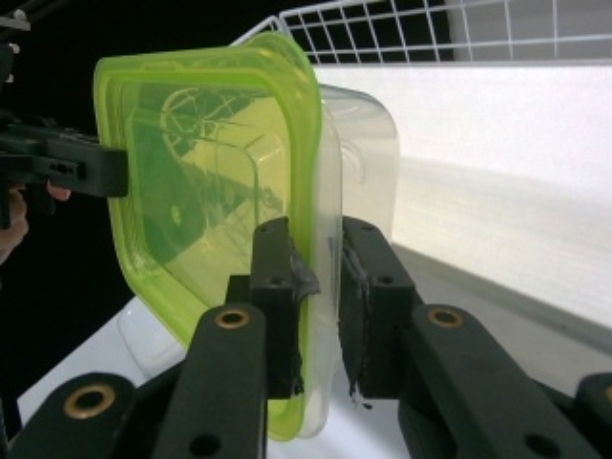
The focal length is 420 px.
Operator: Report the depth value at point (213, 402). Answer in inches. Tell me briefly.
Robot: Point (213, 402) lies at roughly 2.0 inches from the camera.
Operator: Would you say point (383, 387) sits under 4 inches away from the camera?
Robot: yep
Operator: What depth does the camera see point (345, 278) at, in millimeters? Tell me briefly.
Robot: From the viewpoint of this photo, point (345, 278) is 92 millimeters away.
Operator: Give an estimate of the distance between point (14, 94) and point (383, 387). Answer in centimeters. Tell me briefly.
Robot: The real-world distance between point (14, 94) and point (383, 387) is approximately 113.4 centimeters.
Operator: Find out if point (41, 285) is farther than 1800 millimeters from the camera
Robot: nope
